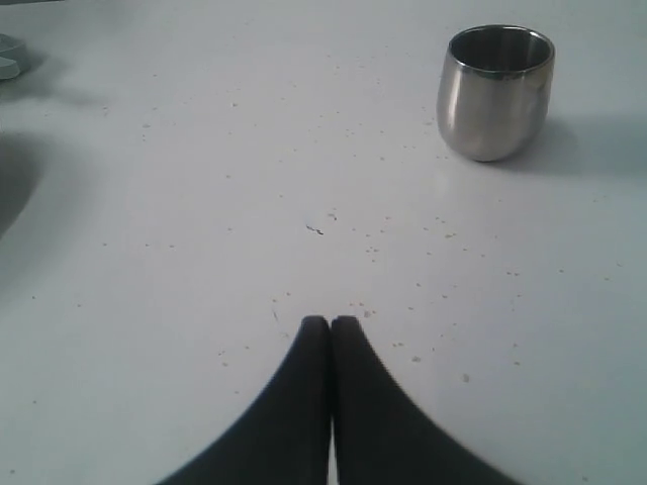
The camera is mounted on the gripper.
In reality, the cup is 3 in wide.
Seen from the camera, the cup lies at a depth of 12 in.
